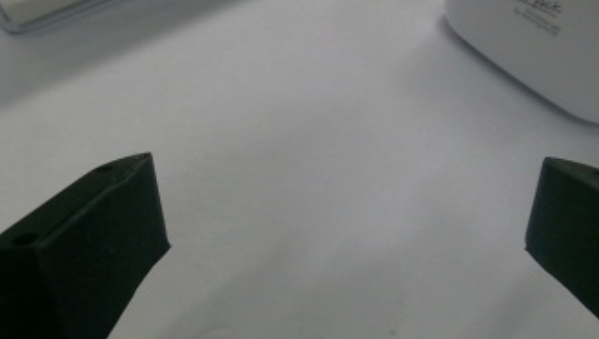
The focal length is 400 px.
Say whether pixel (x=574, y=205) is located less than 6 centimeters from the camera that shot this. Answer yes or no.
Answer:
No.
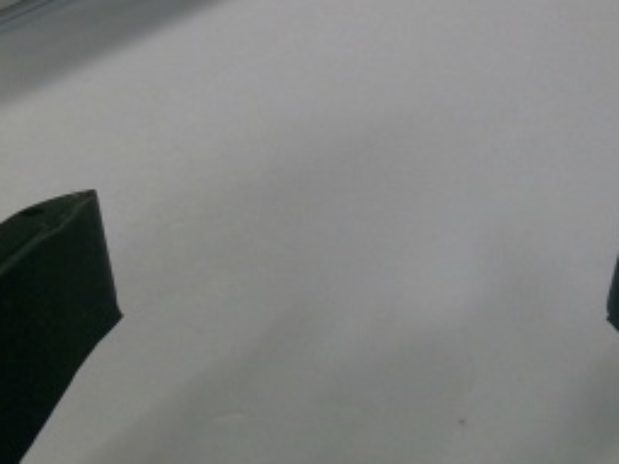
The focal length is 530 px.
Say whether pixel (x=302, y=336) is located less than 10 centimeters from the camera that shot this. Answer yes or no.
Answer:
No.
